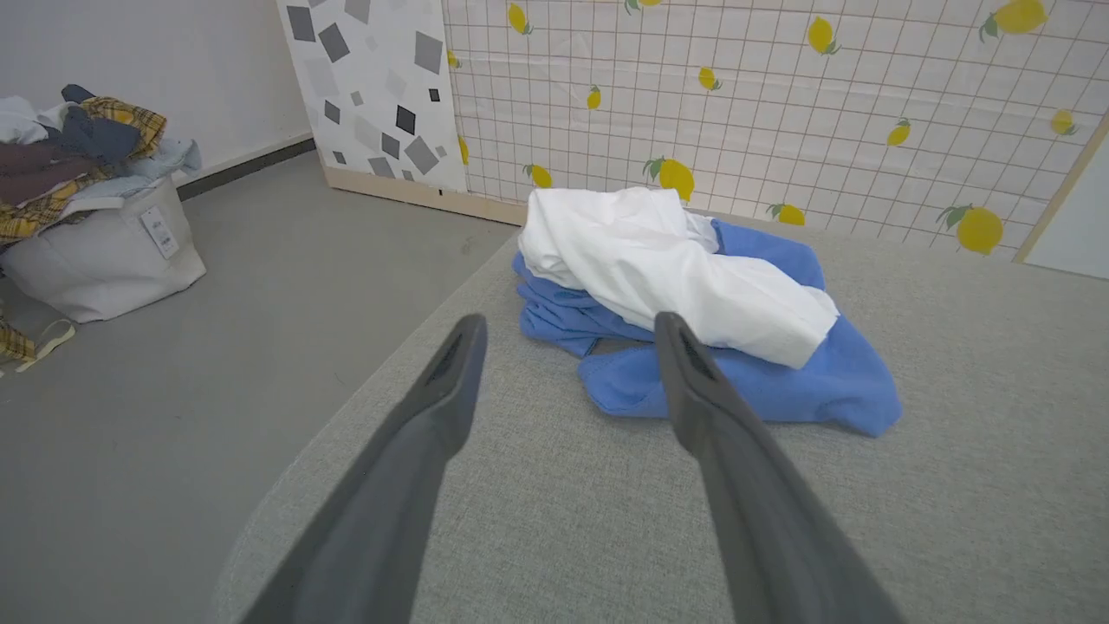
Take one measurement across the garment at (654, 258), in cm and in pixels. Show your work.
Real size ≈ 19.1 cm
Endpoints: (531, 195), (819, 343)
Apparent size = sqrt((819 - 531)^2 + (343 - 195)^2) = 324 px
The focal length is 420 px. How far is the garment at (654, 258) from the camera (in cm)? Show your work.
Depth = focal length * real size / apparent size = 420 * 19.1 / 324 = 24.8 cm
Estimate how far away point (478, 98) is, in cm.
104.6
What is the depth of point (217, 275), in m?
1.075
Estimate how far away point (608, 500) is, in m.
0.212
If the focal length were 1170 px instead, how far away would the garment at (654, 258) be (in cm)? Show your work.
Depth = focal length * real size / apparent size = 1170 * 19.1 / 324 = 69.0 cm
